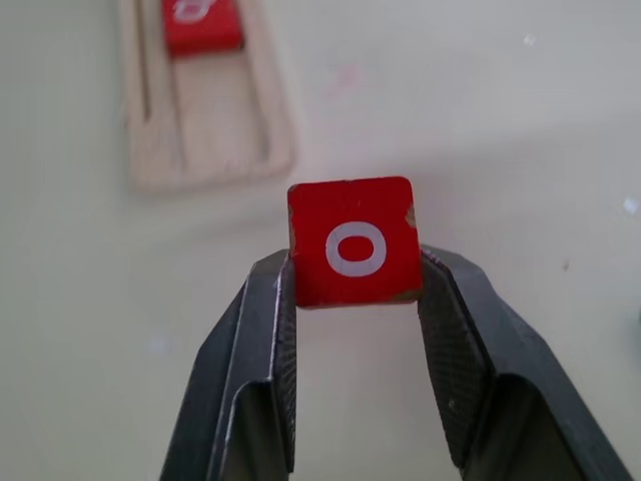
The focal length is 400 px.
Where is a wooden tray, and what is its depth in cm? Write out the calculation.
Pixel: (207, 115)
Edge pixels: (125, 96), (281, 85)
Apparent size = sqrt((281 - 125)**2 + (96 - 85)**2) = 156 px
Actual size ~ 6.4 cm
Distance = focal length * actual size / apparent size = 400 * 6.4 / 156 = 16.4 cm
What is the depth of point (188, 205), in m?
0.145
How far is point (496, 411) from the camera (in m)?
0.060
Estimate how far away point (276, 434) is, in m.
0.064
